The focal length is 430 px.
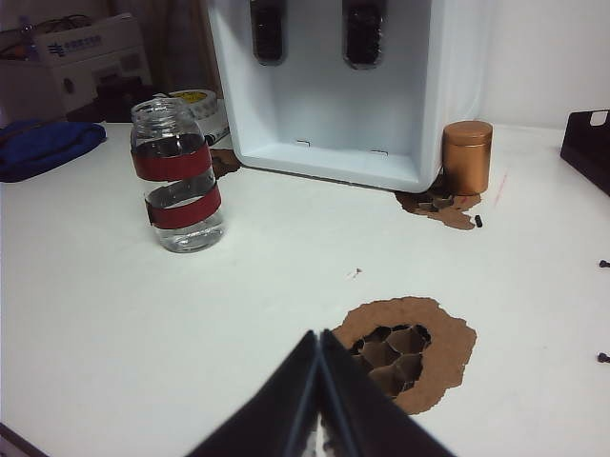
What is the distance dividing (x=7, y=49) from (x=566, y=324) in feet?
7.229

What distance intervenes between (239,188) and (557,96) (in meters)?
0.423

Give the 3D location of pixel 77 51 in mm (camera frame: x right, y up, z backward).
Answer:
(-1003, 758, -1875)

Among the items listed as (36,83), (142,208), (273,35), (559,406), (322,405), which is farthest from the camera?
(36,83)

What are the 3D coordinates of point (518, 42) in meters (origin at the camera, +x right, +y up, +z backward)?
(0.261, 0.233, -0.547)

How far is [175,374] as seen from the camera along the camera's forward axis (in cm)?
28.7

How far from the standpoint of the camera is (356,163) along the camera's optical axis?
1.631ft

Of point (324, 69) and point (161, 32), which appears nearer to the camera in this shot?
point (324, 69)

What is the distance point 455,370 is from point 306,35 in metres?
0.359

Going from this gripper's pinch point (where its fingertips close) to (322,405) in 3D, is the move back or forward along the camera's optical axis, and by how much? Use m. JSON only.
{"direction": "back", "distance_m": 0.019}

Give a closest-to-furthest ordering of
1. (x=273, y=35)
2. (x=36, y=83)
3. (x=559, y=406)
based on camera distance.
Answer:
(x=559, y=406), (x=273, y=35), (x=36, y=83)

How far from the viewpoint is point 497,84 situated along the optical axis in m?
0.583

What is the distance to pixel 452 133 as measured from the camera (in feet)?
1.411

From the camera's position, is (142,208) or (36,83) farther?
(36,83)

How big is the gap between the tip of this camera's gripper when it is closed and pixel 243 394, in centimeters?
18.9

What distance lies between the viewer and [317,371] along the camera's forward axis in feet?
0.271

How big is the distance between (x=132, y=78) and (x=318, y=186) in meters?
0.522

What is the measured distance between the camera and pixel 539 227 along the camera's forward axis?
0.399 meters

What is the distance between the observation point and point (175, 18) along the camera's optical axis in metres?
2.237

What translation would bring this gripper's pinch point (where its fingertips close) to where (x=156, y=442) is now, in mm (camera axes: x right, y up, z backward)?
(-79, -85, -153)

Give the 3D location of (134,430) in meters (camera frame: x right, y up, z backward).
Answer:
(-0.103, -0.119, -0.255)

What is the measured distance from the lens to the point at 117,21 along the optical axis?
2.056 metres

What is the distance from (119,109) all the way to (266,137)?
1.217 feet

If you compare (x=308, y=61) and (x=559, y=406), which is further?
(x=308, y=61)

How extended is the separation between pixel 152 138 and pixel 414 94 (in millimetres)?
260

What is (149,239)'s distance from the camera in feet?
1.407

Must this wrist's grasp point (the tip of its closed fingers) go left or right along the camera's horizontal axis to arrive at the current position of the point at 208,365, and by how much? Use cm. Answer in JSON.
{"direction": "left", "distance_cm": 6.0}
